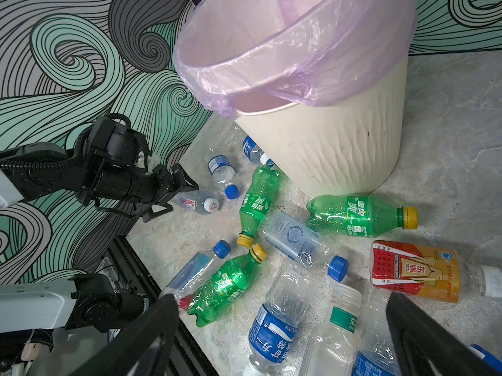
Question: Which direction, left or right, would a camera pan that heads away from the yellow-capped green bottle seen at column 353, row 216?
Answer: Left

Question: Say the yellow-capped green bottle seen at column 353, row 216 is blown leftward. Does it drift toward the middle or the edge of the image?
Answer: The middle

